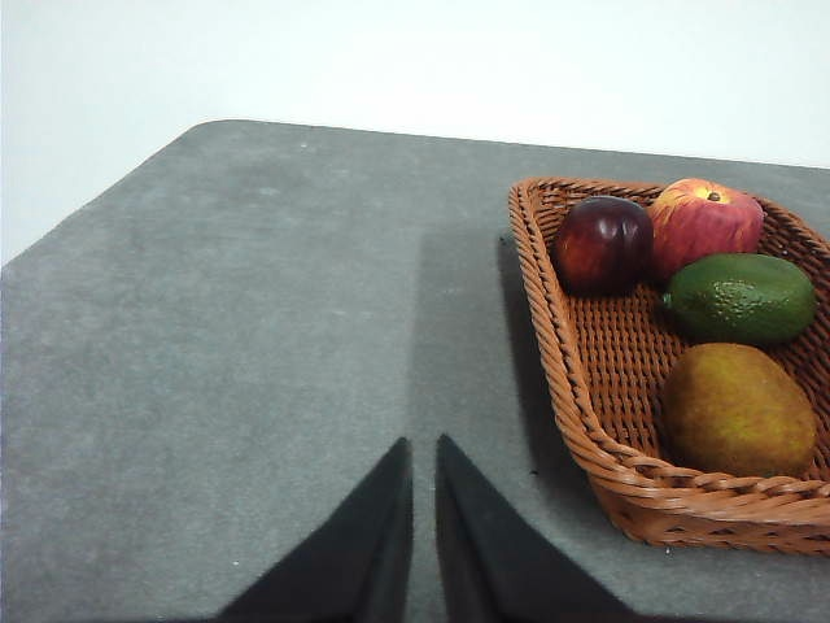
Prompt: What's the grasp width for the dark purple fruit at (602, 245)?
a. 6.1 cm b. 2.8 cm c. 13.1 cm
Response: a

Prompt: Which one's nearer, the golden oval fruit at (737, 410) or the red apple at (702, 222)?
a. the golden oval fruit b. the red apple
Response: a

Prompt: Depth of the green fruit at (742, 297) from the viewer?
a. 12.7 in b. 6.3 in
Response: a

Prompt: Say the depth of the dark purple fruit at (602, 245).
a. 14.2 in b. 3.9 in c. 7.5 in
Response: a

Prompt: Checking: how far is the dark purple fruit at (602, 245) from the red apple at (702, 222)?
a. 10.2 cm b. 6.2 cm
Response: b

